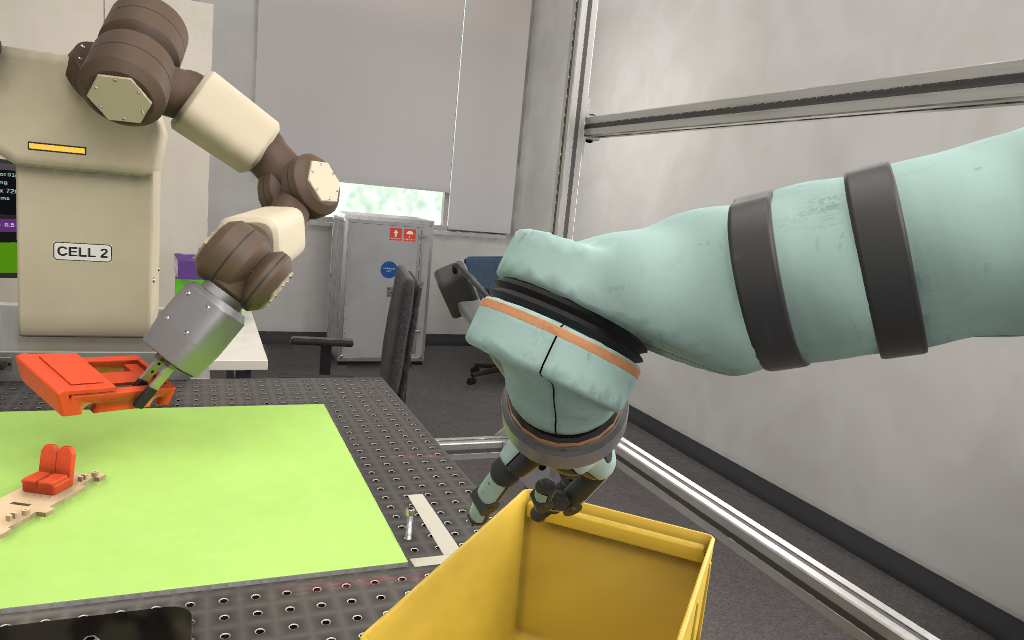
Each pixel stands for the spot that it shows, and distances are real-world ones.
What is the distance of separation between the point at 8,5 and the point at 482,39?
10.781 feet

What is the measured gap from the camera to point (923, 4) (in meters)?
2.653

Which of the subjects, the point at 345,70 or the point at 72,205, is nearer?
the point at 72,205

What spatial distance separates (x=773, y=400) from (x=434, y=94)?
11.717 feet

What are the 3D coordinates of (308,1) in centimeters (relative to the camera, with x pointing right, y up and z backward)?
(-143.3, 224.3, -511.0)

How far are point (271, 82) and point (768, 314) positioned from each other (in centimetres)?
544.2

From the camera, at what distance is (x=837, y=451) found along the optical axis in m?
2.962

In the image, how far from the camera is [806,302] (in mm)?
249

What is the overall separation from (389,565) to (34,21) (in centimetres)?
350.5

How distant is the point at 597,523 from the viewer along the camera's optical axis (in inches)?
21.75

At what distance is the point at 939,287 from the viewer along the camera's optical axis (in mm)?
232

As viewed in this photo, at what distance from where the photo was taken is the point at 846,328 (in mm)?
248

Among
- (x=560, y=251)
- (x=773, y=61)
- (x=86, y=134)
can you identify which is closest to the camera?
(x=560, y=251)

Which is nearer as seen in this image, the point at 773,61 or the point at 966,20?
the point at 966,20

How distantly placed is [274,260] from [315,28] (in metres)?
4.836

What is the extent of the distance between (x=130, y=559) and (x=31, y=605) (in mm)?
87

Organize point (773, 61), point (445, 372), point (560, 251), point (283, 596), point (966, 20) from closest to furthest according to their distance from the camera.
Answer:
point (560, 251), point (283, 596), point (966, 20), point (773, 61), point (445, 372)

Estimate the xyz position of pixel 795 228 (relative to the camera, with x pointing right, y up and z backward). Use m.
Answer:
(0.099, 0.032, -0.253)

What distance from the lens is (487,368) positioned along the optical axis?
5391mm

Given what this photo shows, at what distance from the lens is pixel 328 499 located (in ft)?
2.641

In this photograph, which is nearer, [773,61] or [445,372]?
[773,61]

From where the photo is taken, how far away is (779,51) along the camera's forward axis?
3314 mm

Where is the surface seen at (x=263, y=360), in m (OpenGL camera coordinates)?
(-0.672, -0.110, -1.964)
